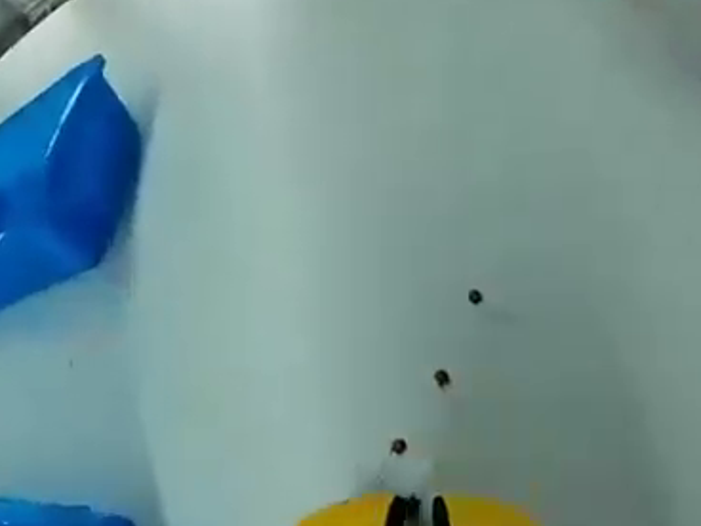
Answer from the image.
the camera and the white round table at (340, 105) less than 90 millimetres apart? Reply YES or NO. NO
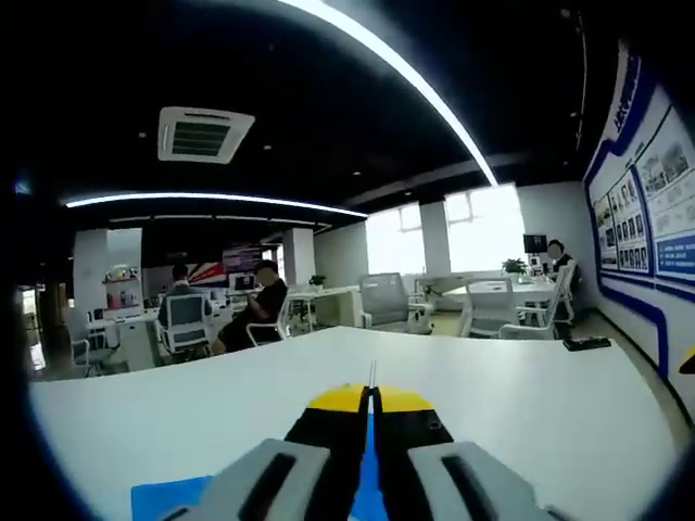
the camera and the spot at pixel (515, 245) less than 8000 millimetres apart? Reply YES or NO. YES
